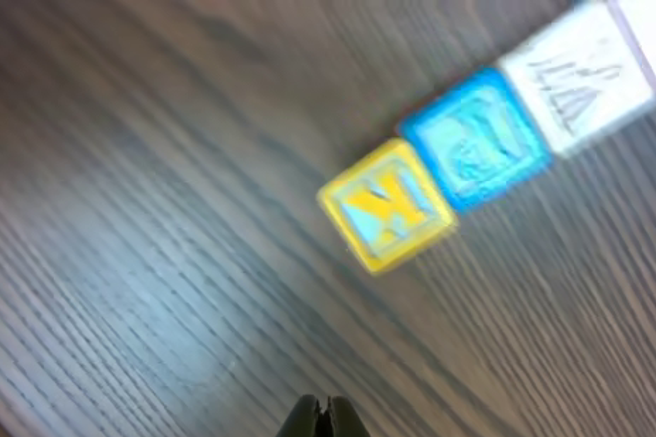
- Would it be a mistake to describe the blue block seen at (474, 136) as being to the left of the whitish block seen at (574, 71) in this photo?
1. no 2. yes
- 1. no
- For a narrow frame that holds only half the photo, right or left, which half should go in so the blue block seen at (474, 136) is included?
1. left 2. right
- 2. right
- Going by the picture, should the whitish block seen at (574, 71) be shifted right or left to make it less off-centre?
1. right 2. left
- 2. left
